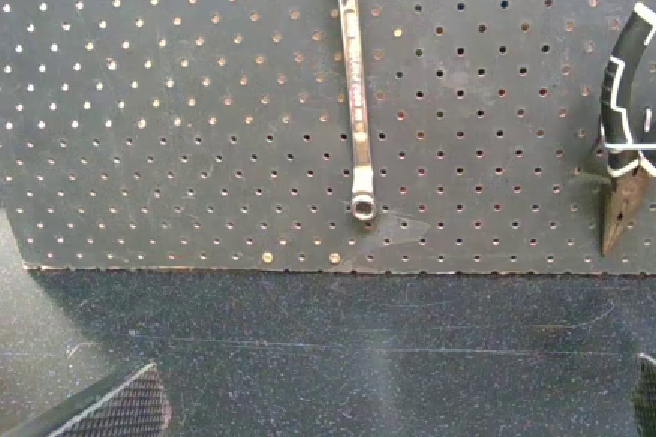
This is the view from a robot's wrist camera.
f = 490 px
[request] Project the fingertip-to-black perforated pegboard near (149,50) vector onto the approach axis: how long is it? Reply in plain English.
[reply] The remaining forward travel before the fingers are even with the black perforated pegboard near (149,50) is 25.5 centimeters.
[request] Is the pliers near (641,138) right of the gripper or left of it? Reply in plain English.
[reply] With the gripper as reference, the pliers near (641,138) sit to the right.
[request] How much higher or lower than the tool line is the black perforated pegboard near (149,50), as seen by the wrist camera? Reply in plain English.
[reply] The gripper-frame vertical offset from the gripper line to the black perforated pegboard near (149,50) comes out to 2.5 centimeters up.
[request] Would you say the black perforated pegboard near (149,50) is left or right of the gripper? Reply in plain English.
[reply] Horizontally, the black perforated pegboard near (149,50) is offset from the gripper to the left.
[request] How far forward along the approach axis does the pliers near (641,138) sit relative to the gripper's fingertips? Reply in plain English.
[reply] The along-axis distance from the fingertips to the pliers near (641,138) works out to 22.3 centimeters.
